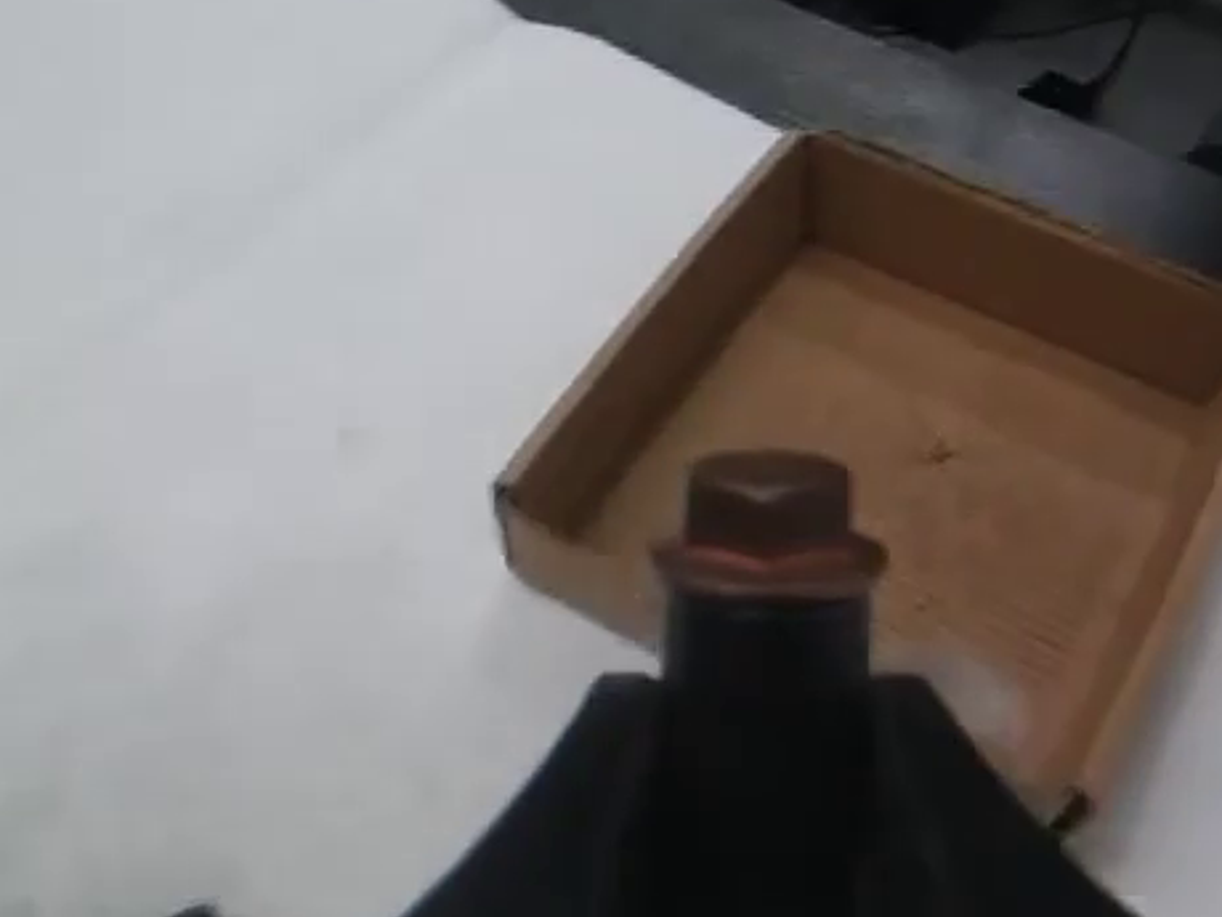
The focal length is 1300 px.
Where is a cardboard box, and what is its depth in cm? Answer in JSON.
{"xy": [949, 431], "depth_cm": 38.7}
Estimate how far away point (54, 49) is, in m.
0.46
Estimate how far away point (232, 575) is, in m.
0.34
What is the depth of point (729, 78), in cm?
48.1
